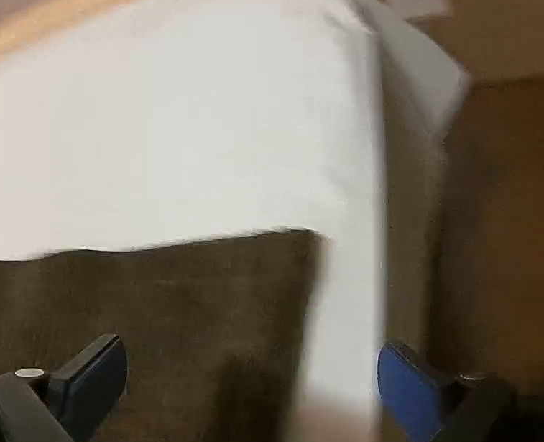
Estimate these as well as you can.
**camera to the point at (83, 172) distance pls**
342 mm.

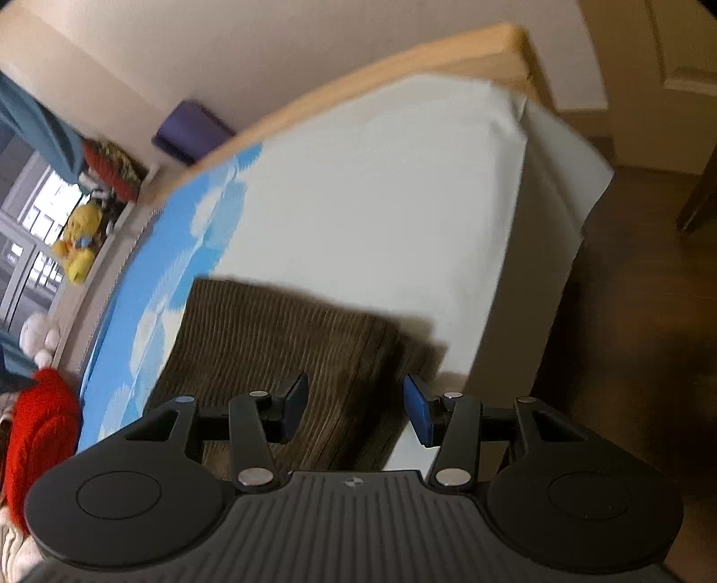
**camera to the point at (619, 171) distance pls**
511 mm.

